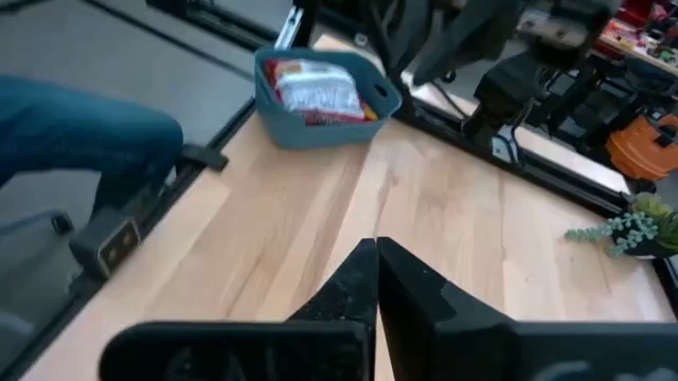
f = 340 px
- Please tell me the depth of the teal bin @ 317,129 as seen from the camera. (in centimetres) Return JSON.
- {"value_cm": 46.4}
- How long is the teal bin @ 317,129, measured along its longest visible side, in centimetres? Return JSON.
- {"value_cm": 21.5}
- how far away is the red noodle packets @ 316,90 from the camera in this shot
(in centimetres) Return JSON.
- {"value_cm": 47.3}
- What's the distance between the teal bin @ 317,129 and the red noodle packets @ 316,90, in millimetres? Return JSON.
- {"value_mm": 56}
